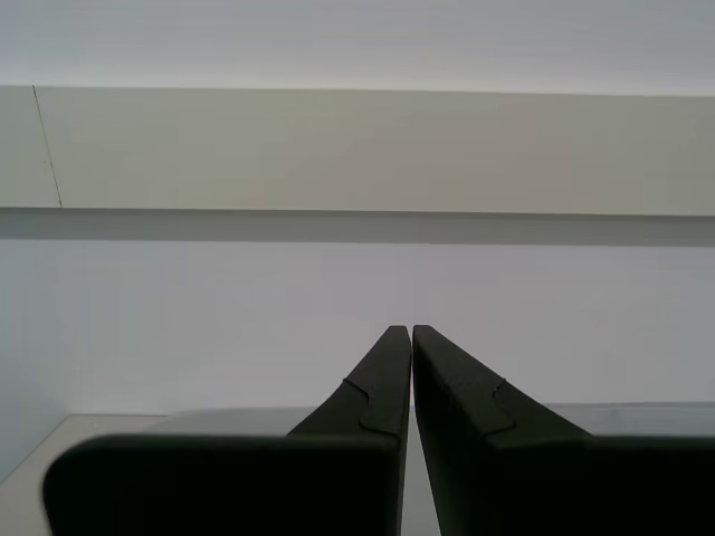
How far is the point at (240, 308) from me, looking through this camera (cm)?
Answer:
56.2
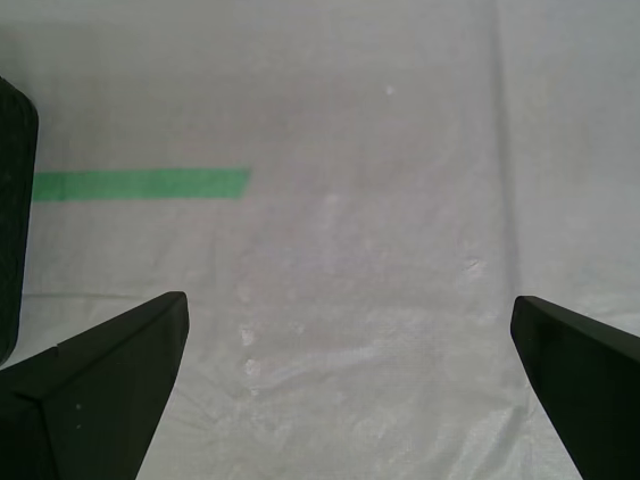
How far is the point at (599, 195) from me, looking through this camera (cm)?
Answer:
28.0
